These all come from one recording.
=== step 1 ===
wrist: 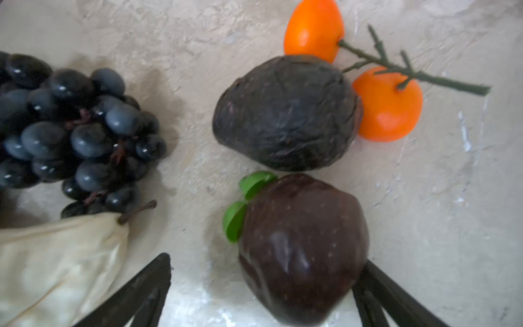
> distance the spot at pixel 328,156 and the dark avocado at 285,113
About 2.8cm apart.
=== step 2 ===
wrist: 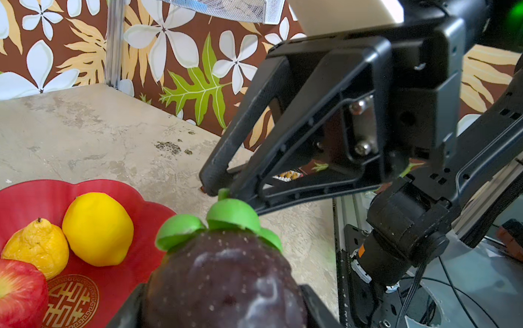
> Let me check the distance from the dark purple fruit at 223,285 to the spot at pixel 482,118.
That's roughly 40.5cm.
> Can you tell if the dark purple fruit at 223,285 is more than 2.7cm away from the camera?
yes
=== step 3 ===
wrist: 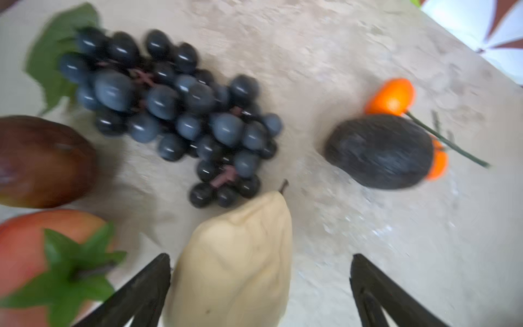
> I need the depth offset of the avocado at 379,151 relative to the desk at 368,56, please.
Looks like -8.9cm.
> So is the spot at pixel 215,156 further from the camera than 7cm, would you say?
yes
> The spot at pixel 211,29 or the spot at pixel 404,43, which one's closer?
The spot at pixel 211,29, it seems.
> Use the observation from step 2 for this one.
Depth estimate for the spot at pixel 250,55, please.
The depth is 64.1cm.
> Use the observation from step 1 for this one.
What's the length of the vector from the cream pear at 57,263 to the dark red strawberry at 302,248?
Around 10.9cm.
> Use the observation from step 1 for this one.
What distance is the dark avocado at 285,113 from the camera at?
That's 7.8cm.
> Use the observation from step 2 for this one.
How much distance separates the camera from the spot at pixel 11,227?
The camera is 23.2cm from the spot at pixel 11,227.
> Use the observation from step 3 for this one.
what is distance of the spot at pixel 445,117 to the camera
Close to 22.3cm.
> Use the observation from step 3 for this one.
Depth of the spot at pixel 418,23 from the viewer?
Around 25.9cm.
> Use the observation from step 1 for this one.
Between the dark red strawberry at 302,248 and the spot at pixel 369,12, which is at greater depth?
Probably the spot at pixel 369,12.
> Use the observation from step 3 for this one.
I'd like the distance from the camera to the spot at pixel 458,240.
Close to 18.3cm.
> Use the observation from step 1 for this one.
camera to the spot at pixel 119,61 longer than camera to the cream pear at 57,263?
yes
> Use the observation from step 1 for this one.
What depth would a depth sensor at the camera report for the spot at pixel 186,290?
Maybe 11.7cm.
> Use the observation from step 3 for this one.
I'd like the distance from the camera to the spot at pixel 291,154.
The spot at pixel 291,154 sits about 16.9cm away.
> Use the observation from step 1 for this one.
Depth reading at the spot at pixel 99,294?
9.5cm or so.
